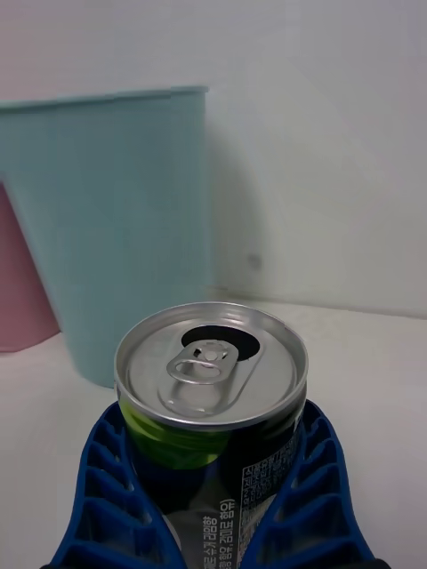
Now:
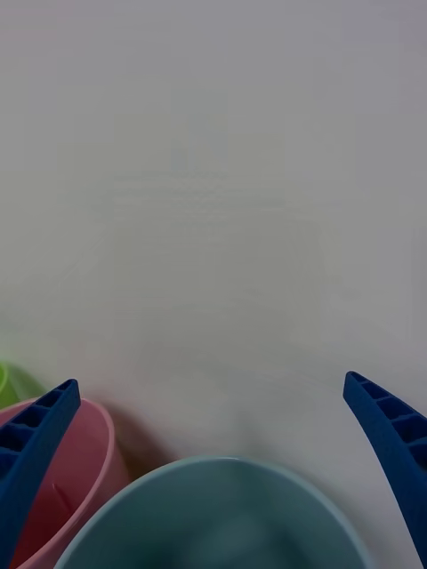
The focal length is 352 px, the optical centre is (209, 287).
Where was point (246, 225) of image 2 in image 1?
out of view
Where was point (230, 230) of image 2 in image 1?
out of view
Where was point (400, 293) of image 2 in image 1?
out of view
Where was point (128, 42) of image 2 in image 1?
out of view
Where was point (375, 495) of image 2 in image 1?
[215, 106]
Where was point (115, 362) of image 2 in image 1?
[28, 60]
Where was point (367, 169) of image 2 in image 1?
out of view
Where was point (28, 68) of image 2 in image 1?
out of view
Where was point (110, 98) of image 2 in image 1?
out of view
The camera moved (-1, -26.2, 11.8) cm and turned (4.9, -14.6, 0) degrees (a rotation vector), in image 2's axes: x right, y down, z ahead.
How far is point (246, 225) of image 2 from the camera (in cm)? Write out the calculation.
In image 1: out of view, so can't triangulate
Estimated depth ≈ 17.5 cm
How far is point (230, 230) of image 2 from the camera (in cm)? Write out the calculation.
In image 1: out of view, so can't triangulate
Estimated depth ≈ 18.1 cm
